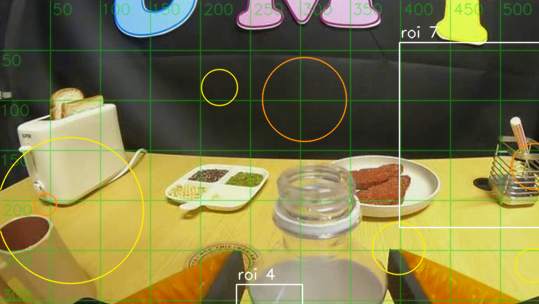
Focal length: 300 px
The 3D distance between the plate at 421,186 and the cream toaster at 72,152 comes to 579 mm.
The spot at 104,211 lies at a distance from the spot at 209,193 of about 180 mm.
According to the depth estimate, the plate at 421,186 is 416 mm from the camera.
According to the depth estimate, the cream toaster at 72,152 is 426 mm from the camera.
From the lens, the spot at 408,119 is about 636 mm away.
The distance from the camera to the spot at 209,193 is 451 mm.
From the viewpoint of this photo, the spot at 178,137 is 736 mm away.
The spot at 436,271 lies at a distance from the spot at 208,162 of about 552 mm.
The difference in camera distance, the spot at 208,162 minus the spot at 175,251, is 308 mm.
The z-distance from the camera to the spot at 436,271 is 108 mm.
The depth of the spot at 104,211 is 408 mm.
